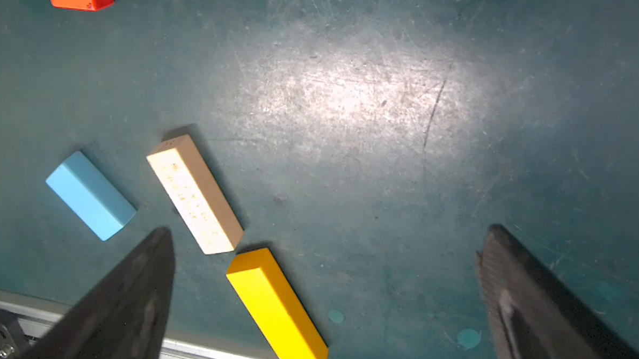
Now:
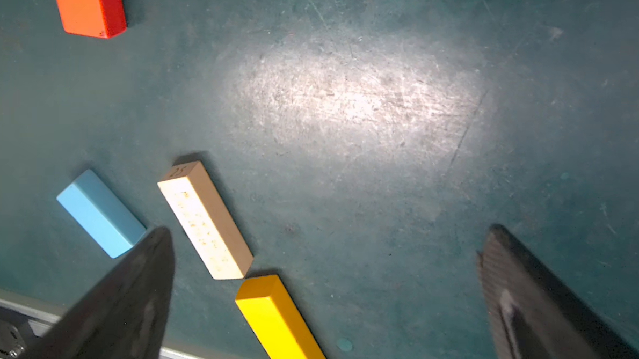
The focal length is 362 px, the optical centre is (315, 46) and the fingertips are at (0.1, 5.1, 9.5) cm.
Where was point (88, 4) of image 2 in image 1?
out of view
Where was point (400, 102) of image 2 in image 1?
[380, 61]
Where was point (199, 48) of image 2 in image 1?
[185, 18]
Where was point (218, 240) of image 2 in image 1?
[208, 213]
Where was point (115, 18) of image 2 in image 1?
out of view
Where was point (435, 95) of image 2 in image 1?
[412, 51]
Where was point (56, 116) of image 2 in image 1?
[44, 97]
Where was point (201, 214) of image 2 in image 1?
[191, 187]
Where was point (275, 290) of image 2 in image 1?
[266, 263]
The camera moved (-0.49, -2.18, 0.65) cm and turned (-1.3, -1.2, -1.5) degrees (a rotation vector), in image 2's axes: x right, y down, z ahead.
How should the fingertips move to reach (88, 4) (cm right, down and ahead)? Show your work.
Match in image 1: out of view, so can't triangulate
Depth ~ 18.5 cm
Right of the camera ~ -11.7 cm
Down from the camera ~ -2.0 cm
From the fingertips = (right, down, depth) - fingertips = (-11.7, -2.0, 18.5) - (0.1, 5.1, 9.5) = (-11.8, -7.1, 9.0) cm
Between the fingers? no
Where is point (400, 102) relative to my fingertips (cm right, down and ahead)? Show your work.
Match in image 1: (380, 61)
Lens distortion: small
With the camera's turn undone = (380, 61) rotated by (1.3, 1.2, 1.5) degrees = (387, 55)
Parallax in y = 55 - 102 = -47 px
Pixels from centre = 55 - 46 = 9 px
Depth = (focal length * move down - pixels from centre * move ahead) / parallax = (362 * (-2.18) - 9 * 0.65) / (-47) = (-789.16 - 5.85) / (-47) = -795.01 / (-47) = 16.9 cm
Right of the camera ~ 4.0 cm
Down from the camera ~ 2.4 cm
From the fingertips = (right, down, depth) - fingertips = (4.0, 2.4, 16.9) - (0.1, 5.1, 9.5) = (3.9, -2.7, 7.4) cm
Between the fingers? no
